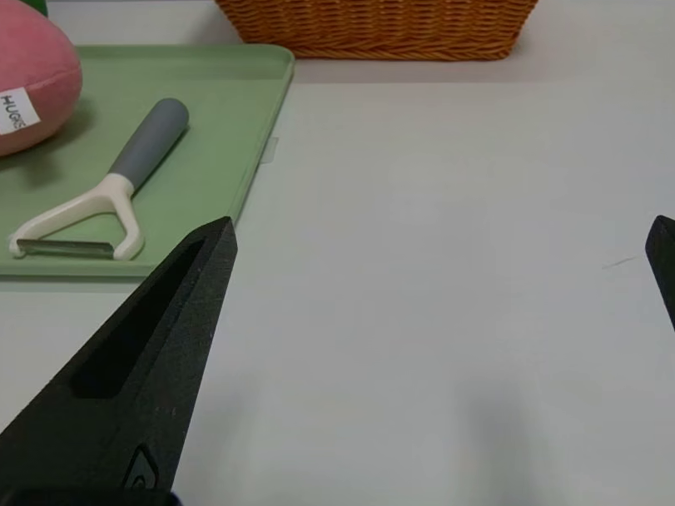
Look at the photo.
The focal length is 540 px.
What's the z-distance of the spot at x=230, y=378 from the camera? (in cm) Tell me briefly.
In camera coordinates, the spot at x=230, y=378 has a depth of 22.7 cm.
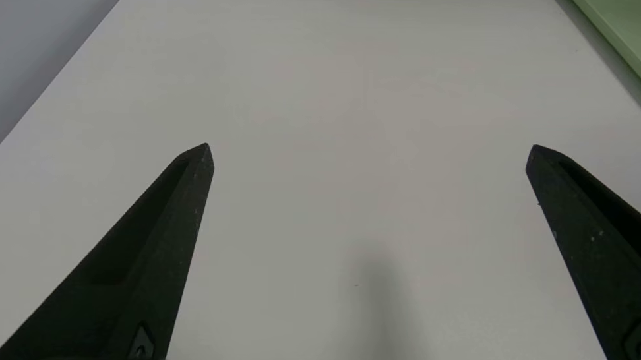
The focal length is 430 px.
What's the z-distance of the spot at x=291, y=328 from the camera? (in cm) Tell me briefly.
In camera coordinates, the spot at x=291, y=328 has a depth of 18.3 cm.
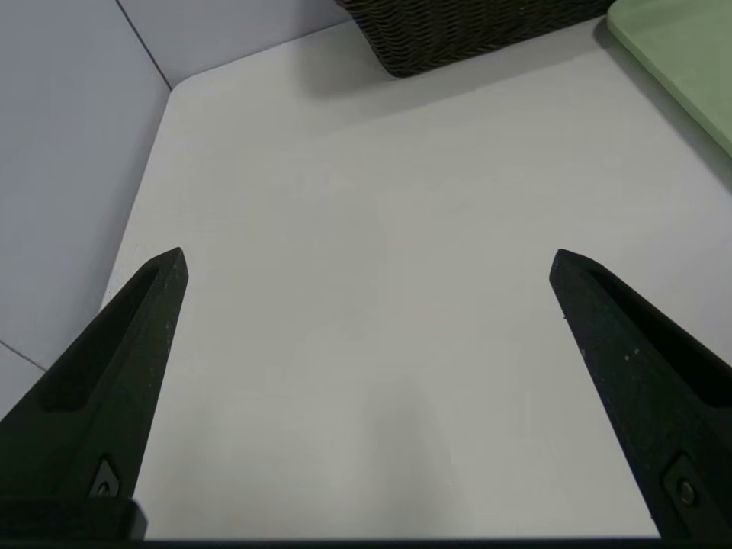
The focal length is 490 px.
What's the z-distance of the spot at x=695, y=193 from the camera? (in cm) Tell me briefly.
In camera coordinates, the spot at x=695, y=193 has a depth of 29.0 cm.
